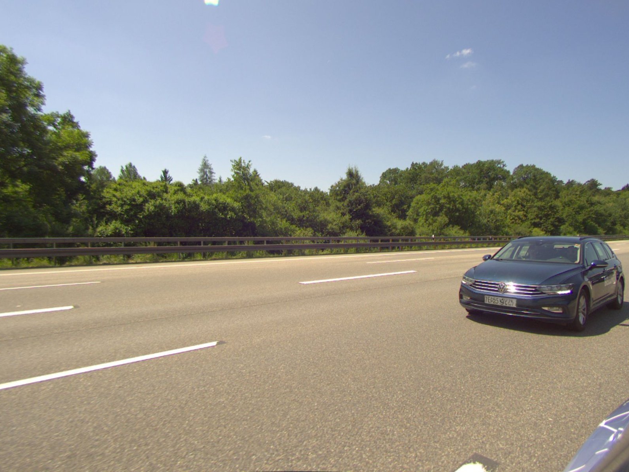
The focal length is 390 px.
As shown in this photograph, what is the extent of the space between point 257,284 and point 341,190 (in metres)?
28.0

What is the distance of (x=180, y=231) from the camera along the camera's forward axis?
2414 cm

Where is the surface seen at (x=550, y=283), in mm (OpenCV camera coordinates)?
(3605, 689, 6130)

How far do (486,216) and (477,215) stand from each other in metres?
1.25

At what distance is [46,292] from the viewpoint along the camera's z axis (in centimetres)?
899

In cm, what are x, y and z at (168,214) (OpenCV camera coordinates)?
(-903, -127, 2369)

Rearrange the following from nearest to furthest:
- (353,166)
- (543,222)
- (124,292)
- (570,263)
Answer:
(570,263), (124,292), (353,166), (543,222)

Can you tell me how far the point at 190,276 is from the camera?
12.3 meters

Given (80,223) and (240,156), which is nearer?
(80,223)

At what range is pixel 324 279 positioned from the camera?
39.4 ft

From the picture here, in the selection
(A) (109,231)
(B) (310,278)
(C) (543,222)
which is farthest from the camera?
(C) (543,222)

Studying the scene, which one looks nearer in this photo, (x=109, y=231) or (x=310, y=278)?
(x=310, y=278)

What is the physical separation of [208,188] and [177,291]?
75.6 ft

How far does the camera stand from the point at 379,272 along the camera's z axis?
14391 mm

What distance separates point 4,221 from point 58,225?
2.63m

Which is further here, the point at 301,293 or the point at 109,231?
the point at 109,231

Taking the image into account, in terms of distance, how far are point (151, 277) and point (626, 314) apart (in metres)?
11.8

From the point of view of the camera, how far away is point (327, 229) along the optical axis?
115ft

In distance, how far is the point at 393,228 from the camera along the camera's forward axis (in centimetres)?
3868

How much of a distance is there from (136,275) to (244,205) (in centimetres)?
1601

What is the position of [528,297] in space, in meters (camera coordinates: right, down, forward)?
(3.33, 0.92, 6.23)

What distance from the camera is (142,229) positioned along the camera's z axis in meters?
22.2

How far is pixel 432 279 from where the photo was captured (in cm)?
1253
